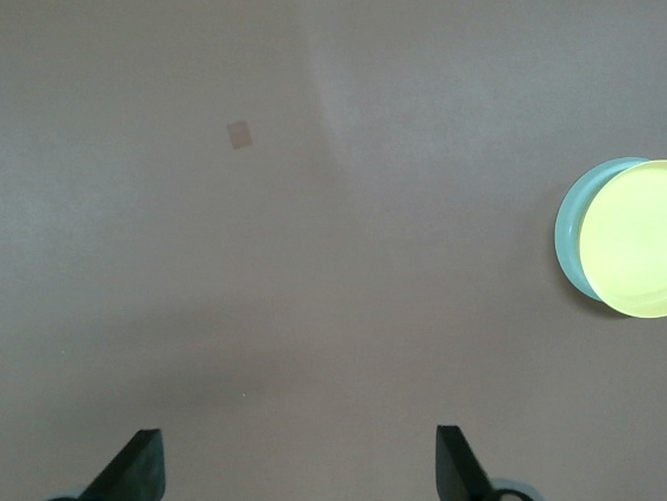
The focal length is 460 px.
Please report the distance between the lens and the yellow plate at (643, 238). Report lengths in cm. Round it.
~56 centimeters.
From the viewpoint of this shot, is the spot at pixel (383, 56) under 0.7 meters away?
Yes.
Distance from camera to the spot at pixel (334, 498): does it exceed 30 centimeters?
Yes.
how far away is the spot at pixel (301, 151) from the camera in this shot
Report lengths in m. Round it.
~0.55 meters.
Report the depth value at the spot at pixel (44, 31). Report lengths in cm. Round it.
~52 centimeters.
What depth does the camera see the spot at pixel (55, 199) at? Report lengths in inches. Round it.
~21 inches.
